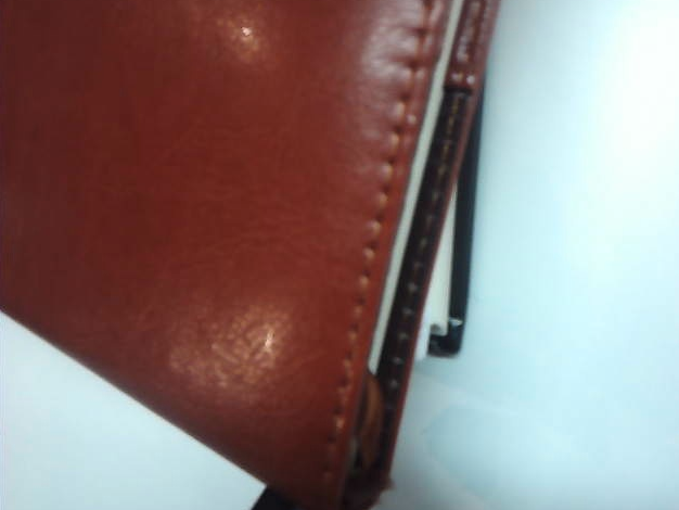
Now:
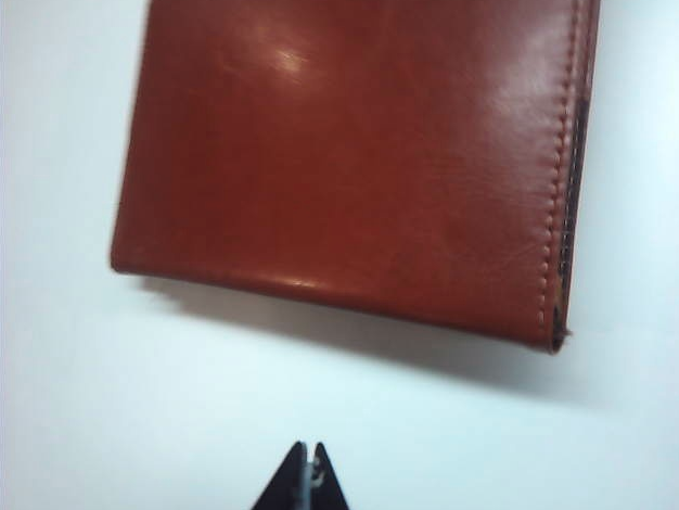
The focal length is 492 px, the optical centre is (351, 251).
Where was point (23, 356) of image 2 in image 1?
out of view
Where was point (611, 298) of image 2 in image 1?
[548, 277]
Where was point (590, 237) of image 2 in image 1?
[513, 184]
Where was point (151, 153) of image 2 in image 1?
out of view
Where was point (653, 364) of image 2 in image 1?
[617, 375]
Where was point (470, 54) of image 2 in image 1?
out of view
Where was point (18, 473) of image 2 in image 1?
out of view
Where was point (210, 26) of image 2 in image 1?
out of view
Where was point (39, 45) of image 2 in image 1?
out of view
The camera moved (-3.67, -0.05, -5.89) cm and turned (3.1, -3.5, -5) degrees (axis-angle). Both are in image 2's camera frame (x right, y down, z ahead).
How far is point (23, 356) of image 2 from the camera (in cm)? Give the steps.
Match in image 1: out of view, so can't triangulate
Estimated depth ≈ 39.3 cm
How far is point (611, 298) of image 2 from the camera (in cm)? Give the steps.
Match in image 1: (548, 277)
Lens distortion: small
Without the rotation = (548, 277) rotated by (-3.1, 3.5, 5) degrees = (581, 324)
Parallax in x = 581 - 611 = -30 px
Pixels from centre = 581 - 351 = 230 px
Depth = (focal length × move right - pixels from centre × move ahead) / parallax = (492 × (-3.67) - 230 × (-5.89)) / (-30) = (-1805.64 - (-1354.7)) / (-30) = -450.94 / (-30) = 15.0 cm
